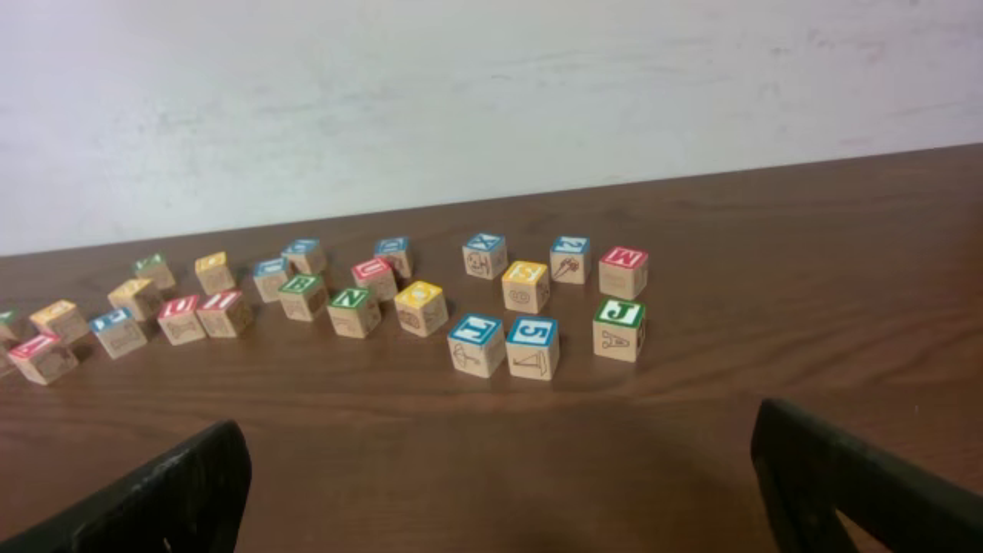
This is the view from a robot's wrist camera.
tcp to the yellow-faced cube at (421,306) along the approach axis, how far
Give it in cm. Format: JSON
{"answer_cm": 26.8}
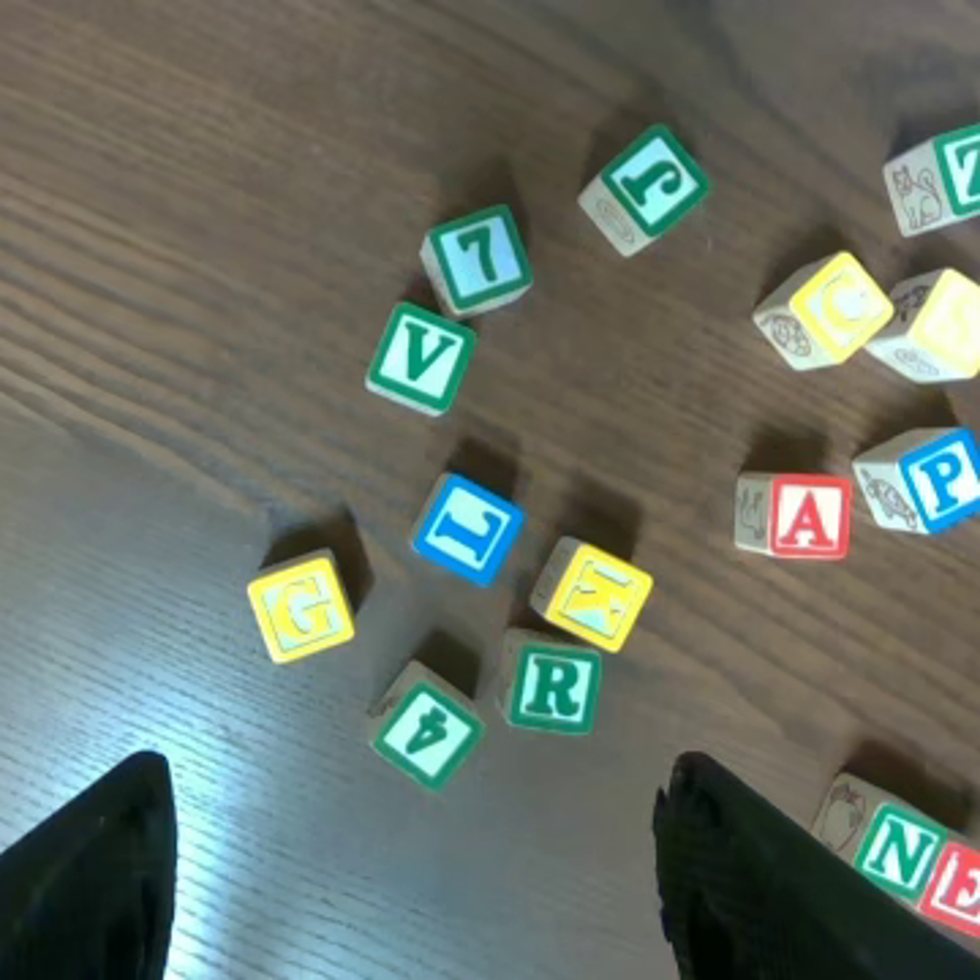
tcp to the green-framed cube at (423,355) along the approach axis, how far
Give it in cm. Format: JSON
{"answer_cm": 22.2}
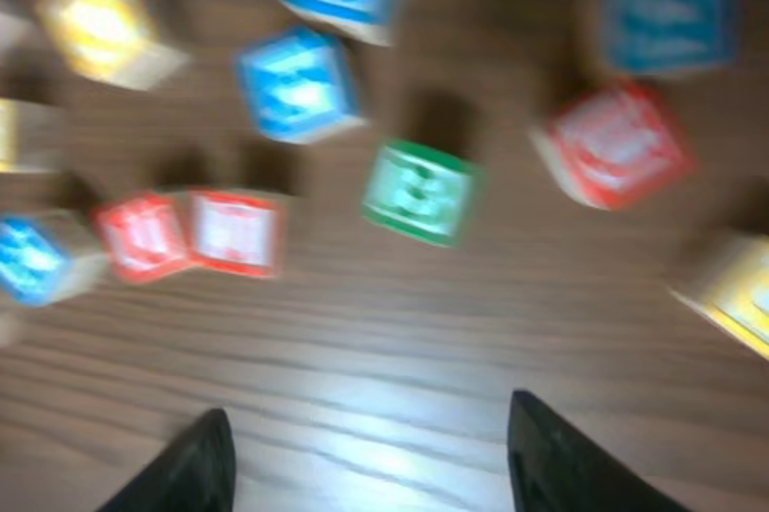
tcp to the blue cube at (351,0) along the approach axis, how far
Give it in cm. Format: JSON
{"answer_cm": 11.6}
